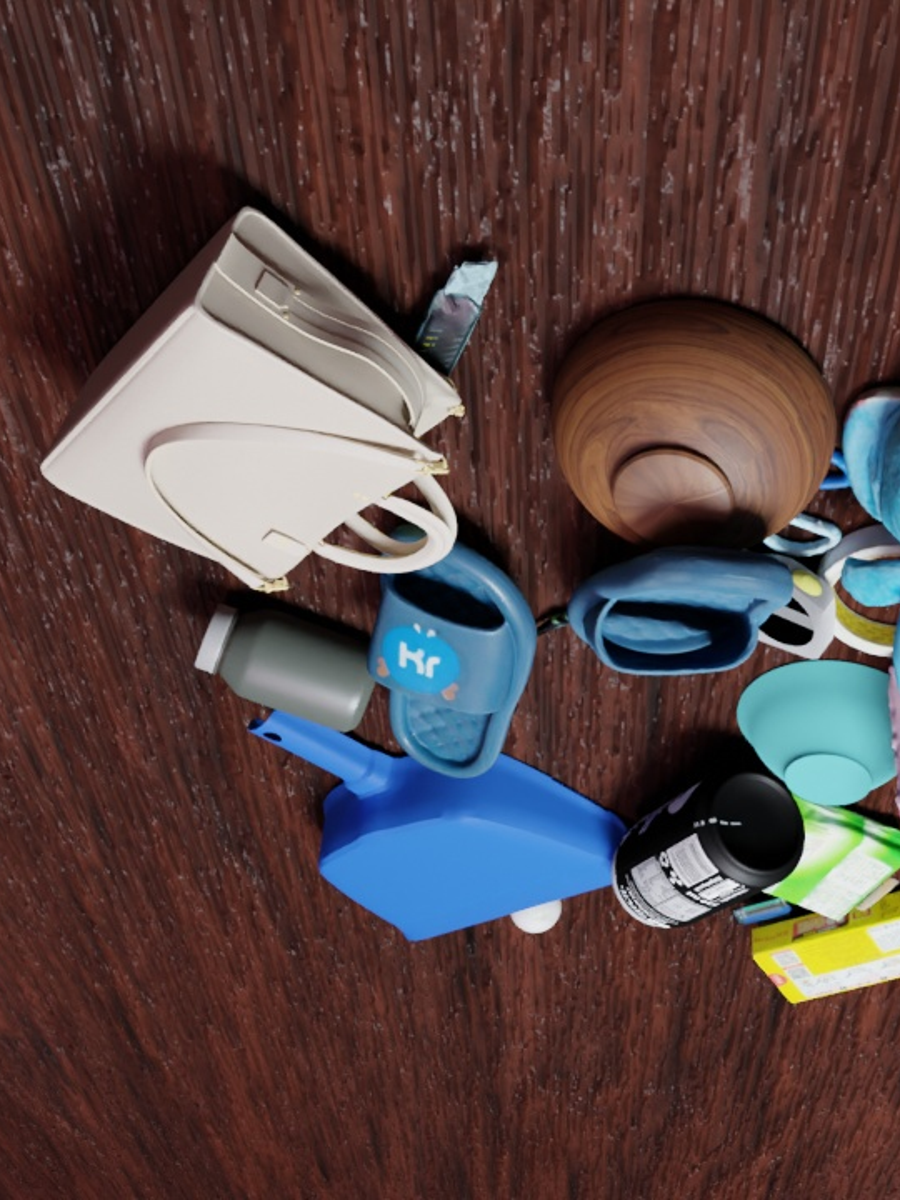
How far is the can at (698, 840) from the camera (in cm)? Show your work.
Edge pixels: (614, 893), (796, 802)
True size: about 13.6 cm
Size in the image = sqrt((796 - 614)^2 + (893 - 802)^2) = 203 px
Focal length: about 1530 px
Distance from the camera = focal length * true size / size in the image = 1530 * 13.6 / 203 = 102.5 cm
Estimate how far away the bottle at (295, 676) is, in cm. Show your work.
Edge pixels: (203, 636), (372, 692)
True size: about 11.3 cm
Size in the image = sqrt((372 - 203)^2 + (692 - 636)^2) = 178 px
Distance from the camera = focal length * true size / size in the image = 1530 * 11.3 / 178 = 97.1 cm
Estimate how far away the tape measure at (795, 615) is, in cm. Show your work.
Edge pixels: (797, 560), (797, 656)
True size: about 5.5 cm
Size in the image = 656 - 560 = 96 px
Distance from the camera = focal length * true size / size in the image = 1530 * 5.5 / 96 = 87.7 cm
